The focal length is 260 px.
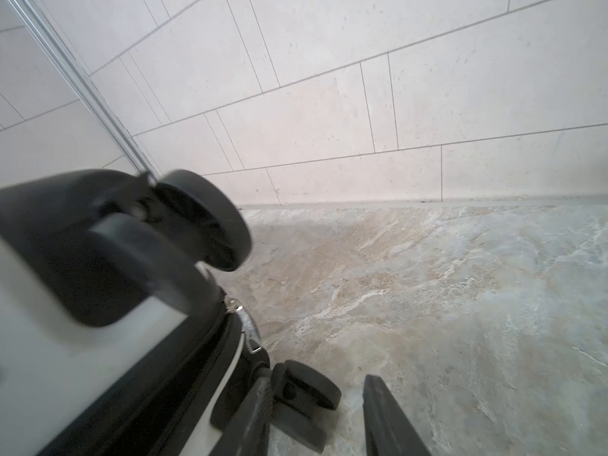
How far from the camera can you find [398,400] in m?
0.212

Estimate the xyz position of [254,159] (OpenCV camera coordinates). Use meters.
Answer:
(-0.103, -0.133, 0.555)

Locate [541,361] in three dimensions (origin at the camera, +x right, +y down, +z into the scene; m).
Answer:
(0.195, 0.102, 0.193)

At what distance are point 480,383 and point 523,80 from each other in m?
0.305

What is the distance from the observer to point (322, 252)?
0.399m

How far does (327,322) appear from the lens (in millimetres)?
300

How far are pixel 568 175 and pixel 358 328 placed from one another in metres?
0.322

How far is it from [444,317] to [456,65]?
0.899 ft

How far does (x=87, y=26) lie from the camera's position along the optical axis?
553mm

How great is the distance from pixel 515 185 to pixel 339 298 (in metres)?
0.288

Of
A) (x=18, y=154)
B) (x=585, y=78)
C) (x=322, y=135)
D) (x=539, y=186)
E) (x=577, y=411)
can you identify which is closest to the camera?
(x=577, y=411)

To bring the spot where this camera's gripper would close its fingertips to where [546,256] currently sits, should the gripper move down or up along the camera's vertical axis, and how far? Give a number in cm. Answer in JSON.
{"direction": "up", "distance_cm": 2.7}

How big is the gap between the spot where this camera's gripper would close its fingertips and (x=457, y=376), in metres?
0.183

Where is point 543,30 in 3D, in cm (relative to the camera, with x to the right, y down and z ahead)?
(24.2, -18.5, 25.2)

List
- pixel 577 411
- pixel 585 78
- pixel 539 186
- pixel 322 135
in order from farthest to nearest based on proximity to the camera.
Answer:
pixel 322 135 > pixel 539 186 > pixel 585 78 > pixel 577 411

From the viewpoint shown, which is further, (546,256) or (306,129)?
(306,129)

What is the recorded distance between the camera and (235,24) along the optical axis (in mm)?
404

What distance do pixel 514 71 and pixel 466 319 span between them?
0.262 meters

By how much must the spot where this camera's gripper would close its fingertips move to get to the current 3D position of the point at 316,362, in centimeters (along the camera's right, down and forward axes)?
(0.8, 7.9, 17.4)

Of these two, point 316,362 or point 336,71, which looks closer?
point 316,362

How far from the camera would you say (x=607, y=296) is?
0.682 feet

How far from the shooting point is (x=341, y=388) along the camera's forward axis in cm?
23.7

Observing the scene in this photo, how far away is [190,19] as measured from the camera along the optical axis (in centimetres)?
43.4

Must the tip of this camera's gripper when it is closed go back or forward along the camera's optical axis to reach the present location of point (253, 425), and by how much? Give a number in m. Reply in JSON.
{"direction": "back", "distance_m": 0.028}

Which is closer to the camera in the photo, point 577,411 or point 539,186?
point 577,411

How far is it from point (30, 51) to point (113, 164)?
243 millimetres

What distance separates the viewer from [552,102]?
0.911 ft
